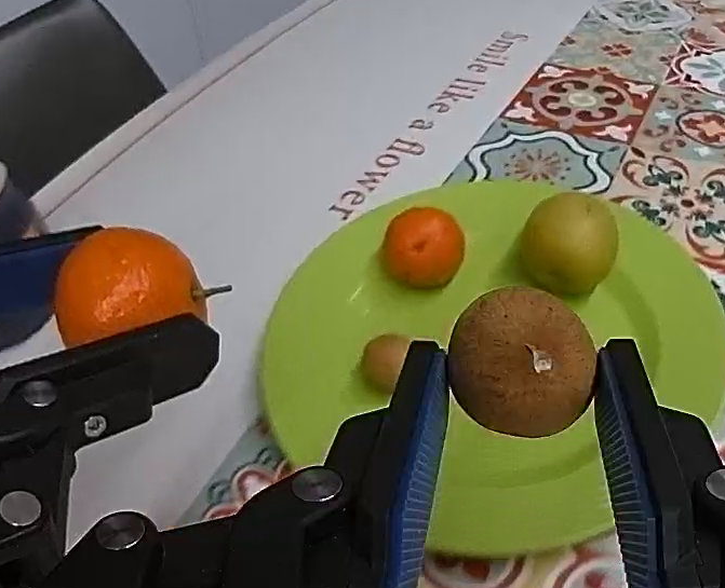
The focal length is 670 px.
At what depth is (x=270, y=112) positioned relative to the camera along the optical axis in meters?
0.52

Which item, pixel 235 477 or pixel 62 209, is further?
pixel 62 209

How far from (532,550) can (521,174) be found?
0.840 feet

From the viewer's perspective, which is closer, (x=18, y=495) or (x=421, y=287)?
(x=18, y=495)

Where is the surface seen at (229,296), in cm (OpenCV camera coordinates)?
(-7.7, 0.3, 38.3)

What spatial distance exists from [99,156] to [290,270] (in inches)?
9.12

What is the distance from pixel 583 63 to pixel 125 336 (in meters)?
0.48

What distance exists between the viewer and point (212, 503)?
29.2cm

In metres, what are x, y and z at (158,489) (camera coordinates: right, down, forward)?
(-0.100, 0.094, 0.301)

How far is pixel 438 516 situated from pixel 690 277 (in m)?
0.17

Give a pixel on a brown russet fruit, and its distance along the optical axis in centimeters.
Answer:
(522, 374), 10.7 centimeters

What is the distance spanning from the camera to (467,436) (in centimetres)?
28.9

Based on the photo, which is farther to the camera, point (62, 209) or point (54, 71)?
point (54, 71)

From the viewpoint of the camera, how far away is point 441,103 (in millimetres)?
487

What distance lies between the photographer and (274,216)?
16.72 inches

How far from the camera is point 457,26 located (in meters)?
0.58

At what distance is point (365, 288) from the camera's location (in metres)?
0.35

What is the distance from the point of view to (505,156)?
0.43m
